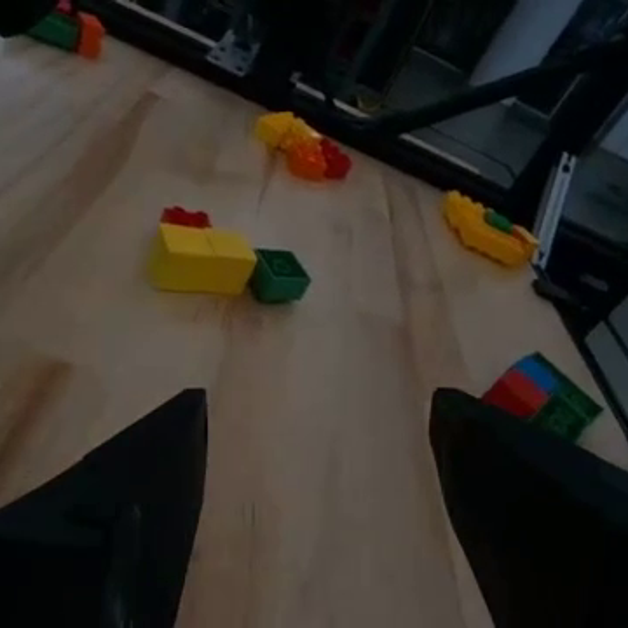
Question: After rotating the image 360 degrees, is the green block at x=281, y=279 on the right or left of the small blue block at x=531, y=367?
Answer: Left

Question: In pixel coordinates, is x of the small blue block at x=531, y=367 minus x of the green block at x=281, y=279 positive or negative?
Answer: Positive

